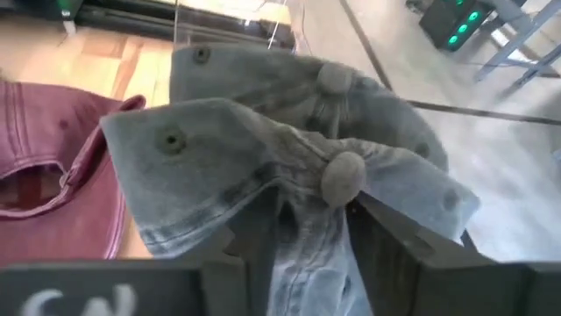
Question: If I wanted my jaws lined up with the grey-green cap at column 263, row 150, how far would I slide sideways?
Answer: Left 16 millimeters.

Question: You're looking through the wrist camera. How would you move to aim straight at the top button at column 342, row 178?
Answer: Right 10 millimeters, up 18 millimeters.

Question: Which direction, up or down in its own view, must the hand go to point right at the grey-green cap at column 263, row 150?
Answer: Up.

